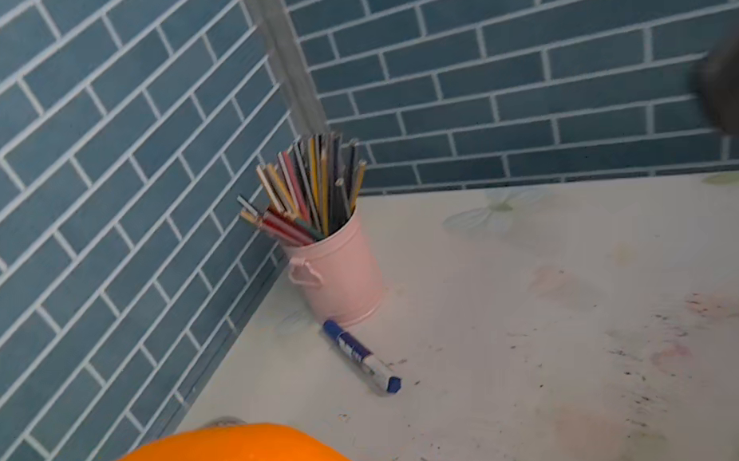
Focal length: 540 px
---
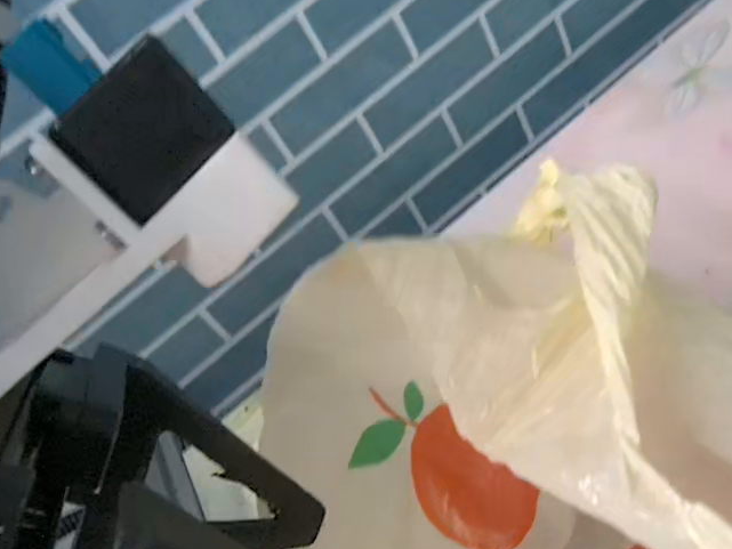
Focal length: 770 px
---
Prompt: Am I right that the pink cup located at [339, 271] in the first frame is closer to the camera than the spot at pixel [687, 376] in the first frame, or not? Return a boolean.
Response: false

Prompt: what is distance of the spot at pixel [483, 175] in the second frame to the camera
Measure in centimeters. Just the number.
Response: 71.3

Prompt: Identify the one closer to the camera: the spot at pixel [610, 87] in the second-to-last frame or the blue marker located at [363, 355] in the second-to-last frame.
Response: blue marker located at [363, 355] in the second-to-last frame

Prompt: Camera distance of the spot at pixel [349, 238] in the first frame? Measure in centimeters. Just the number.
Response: 58.3

